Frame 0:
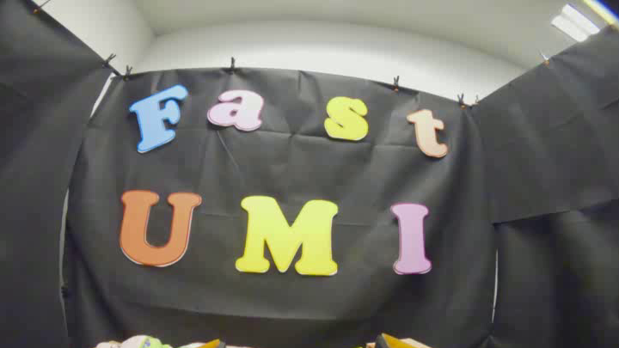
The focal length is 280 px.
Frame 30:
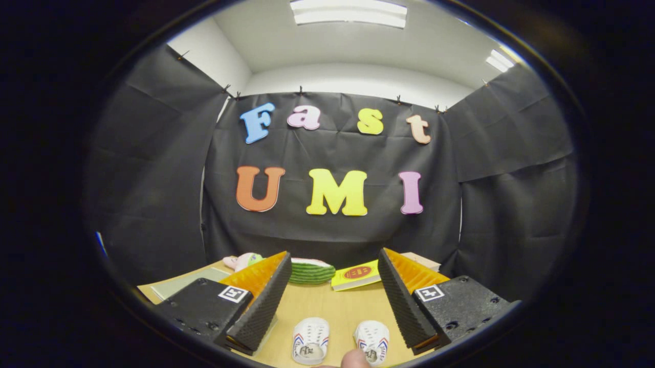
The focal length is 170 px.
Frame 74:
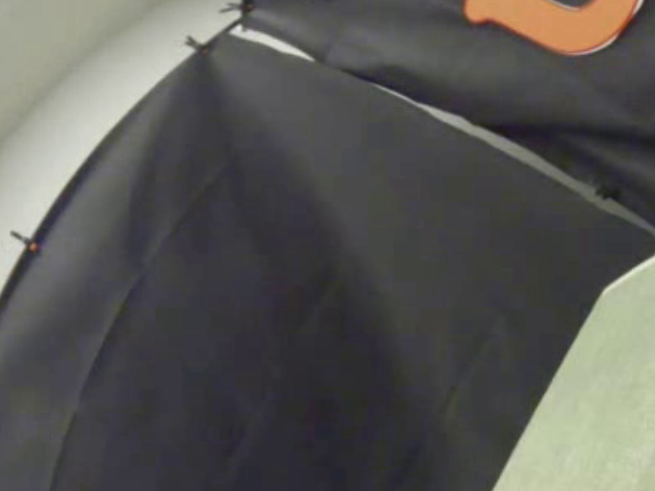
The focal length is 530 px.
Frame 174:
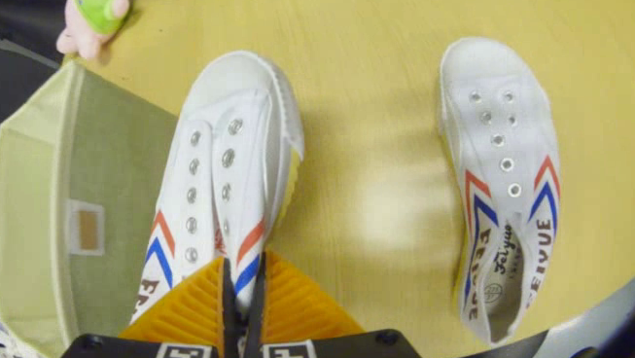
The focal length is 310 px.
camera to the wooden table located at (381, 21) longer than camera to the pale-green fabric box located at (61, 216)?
Yep.
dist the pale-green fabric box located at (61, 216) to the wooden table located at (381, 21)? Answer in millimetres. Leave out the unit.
340
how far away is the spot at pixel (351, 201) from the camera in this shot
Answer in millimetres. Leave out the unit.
271
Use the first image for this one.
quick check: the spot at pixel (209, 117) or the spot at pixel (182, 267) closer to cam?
spot at pixel (182, 267)
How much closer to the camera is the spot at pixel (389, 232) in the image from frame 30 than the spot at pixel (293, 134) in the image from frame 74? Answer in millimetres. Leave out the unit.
298
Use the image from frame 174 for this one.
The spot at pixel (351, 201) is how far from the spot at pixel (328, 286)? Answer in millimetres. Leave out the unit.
89
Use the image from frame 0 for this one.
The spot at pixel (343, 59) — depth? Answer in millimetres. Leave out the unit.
1353
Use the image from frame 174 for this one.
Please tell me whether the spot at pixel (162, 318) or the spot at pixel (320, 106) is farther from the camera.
spot at pixel (320, 106)
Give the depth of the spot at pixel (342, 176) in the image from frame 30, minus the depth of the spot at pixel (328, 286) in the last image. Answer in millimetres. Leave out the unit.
692
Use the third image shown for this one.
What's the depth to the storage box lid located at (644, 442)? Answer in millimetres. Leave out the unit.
145
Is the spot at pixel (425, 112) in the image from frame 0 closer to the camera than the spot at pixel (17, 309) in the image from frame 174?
Nope.
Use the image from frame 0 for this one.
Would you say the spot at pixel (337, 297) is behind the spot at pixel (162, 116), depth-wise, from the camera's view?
Nope.
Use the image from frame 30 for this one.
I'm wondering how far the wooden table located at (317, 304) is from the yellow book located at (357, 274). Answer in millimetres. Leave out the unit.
249
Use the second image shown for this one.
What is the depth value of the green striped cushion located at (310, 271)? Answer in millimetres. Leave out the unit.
600
